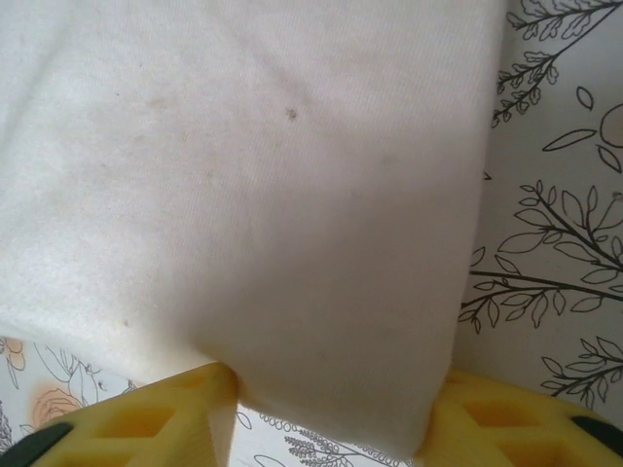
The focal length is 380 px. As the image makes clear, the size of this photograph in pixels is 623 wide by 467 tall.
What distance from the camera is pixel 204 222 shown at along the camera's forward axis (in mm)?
104

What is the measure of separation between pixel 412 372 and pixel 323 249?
0.034m

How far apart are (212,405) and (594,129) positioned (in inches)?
3.61

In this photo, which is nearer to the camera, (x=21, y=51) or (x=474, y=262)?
(x=474, y=262)

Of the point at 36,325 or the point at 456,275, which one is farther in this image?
the point at 36,325

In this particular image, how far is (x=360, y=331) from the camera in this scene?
0.086 m

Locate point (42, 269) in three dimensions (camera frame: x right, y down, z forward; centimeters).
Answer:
(-8.6, 1.1, 11.9)

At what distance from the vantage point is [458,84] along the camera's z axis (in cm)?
8.2

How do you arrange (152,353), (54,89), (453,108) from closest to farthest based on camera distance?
(453,108) → (152,353) → (54,89)

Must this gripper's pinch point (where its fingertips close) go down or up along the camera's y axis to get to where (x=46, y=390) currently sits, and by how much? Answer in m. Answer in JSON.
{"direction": "down", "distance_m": 0.026}

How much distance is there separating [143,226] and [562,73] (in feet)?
0.364

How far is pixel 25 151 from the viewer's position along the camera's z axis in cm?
13.3

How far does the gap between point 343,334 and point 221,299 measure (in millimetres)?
34

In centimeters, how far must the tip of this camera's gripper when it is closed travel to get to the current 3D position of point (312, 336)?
1.3

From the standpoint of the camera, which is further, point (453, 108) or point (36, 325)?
point (36, 325)

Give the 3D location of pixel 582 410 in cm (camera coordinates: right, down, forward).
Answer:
(4.6, 3.0, 6.4)

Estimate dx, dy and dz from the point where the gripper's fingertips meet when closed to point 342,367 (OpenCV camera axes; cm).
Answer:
(0.5, -0.6, -0.8)

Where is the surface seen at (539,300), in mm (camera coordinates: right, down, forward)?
(49, 14, 81)

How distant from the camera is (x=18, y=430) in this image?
157 millimetres

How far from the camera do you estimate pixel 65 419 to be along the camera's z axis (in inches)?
2.54

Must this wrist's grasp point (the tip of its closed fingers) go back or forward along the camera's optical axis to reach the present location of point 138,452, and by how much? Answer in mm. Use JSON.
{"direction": "back", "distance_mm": 36}

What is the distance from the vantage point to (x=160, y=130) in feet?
0.369

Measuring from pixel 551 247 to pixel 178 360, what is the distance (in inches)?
3.76

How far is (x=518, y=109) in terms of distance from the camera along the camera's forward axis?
0.079 meters

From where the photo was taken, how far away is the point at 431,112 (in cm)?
8.4

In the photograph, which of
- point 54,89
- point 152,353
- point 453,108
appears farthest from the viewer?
point 54,89

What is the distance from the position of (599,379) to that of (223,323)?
0.280ft
